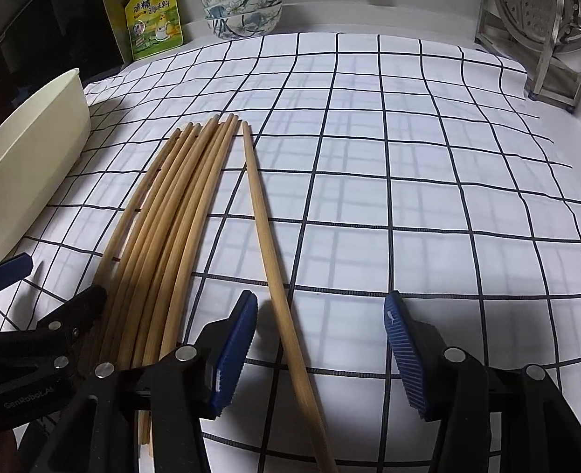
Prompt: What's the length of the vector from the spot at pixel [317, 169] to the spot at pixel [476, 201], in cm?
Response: 10.3

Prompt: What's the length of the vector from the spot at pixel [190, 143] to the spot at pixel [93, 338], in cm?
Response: 15.9

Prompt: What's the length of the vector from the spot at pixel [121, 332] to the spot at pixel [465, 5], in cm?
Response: 60.4

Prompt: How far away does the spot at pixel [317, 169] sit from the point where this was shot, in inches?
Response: 7.1

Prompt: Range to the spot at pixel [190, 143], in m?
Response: 0.213

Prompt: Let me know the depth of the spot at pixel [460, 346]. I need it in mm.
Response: 105

